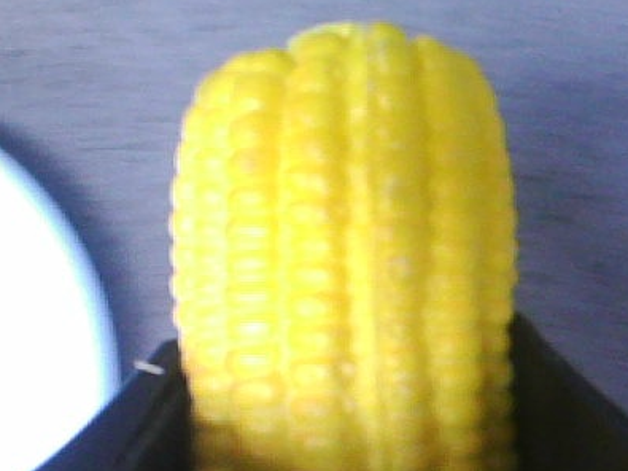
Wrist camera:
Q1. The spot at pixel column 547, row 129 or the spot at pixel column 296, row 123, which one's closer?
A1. The spot at pixel column 296, row 123.

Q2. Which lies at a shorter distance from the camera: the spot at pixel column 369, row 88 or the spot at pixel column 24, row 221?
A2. The spot at pixel column 369, row 88.

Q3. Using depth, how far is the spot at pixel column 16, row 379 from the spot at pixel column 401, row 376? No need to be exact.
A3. 189 millimetres.

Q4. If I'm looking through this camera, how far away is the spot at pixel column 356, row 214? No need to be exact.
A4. 96 millimetres.

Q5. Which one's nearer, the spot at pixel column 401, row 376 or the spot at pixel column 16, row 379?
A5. The spot at pixel column 401, row 376.

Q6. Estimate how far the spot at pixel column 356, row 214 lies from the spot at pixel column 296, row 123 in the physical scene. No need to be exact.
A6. 14 millimetres.

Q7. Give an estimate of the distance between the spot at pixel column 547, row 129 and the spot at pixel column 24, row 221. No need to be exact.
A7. 166 millimetres.

